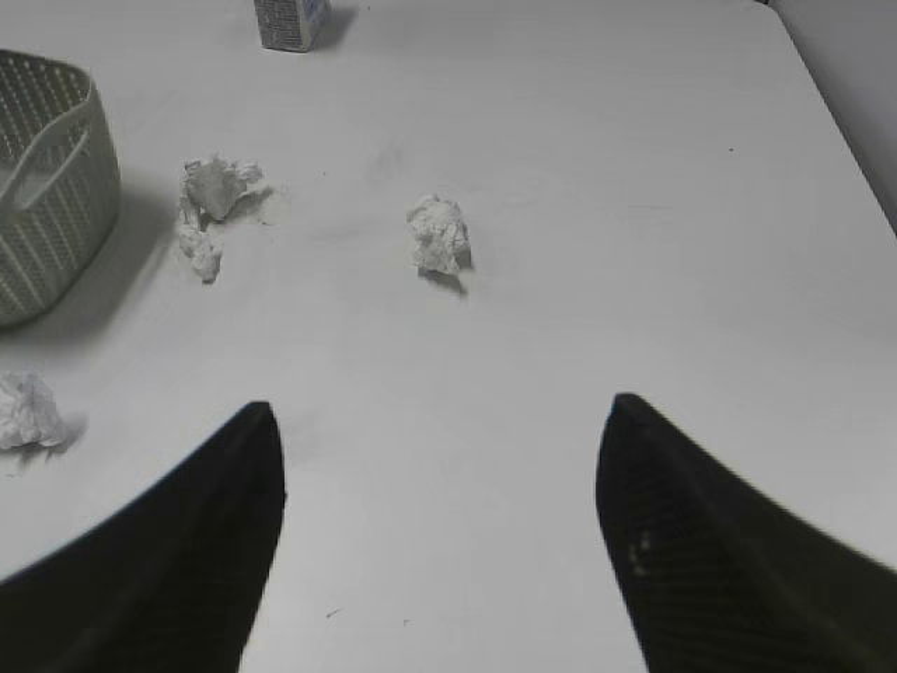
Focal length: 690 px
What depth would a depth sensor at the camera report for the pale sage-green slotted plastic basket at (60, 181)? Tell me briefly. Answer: Maybe 34.1 cm.
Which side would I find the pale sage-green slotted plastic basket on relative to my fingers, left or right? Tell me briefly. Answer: Left!
